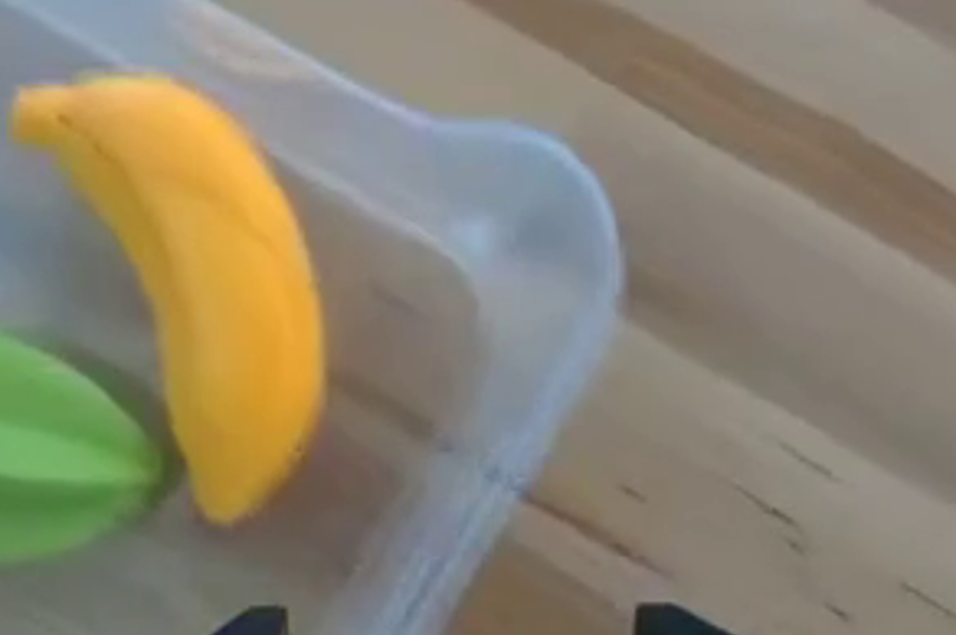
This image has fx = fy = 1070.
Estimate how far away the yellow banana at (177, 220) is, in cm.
21.7
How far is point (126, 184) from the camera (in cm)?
21.2
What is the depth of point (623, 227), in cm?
24.2
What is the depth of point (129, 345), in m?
0.247
